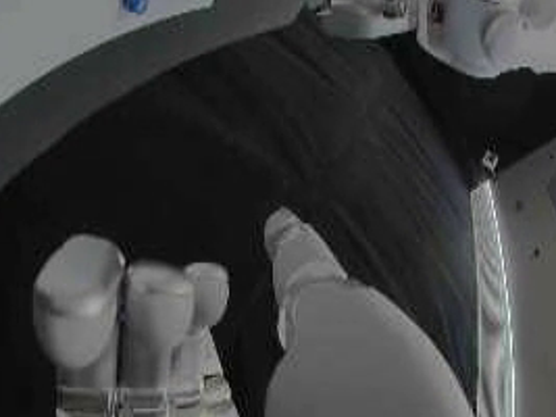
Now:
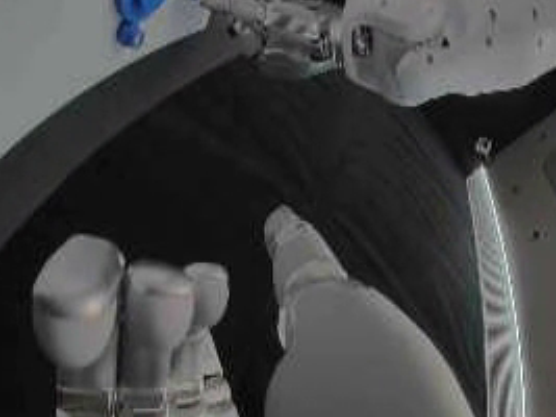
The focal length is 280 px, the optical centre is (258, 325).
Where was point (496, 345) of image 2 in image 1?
[490, 360]
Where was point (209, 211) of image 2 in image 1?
[208, 192]
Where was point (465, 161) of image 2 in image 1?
[470, 174]
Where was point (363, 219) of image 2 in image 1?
[363, 218]
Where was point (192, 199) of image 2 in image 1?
[192, 178]
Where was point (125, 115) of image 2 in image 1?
[128, 82]
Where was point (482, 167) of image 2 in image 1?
[487, 181]
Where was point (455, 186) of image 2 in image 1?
[458, 197]
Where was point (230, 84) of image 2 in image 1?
[238, 72]
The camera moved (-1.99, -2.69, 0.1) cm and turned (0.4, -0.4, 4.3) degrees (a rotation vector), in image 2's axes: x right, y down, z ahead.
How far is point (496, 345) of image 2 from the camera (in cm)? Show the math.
Match in image 1: (490, 360)
Lens distortion: too large to triangulate
Depth ≈ 122.0 cm
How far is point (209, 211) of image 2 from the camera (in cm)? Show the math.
Match in image 1: (208, 192)
Lens distortion: too large to triangulate
Depth ≈ 69.6 cm
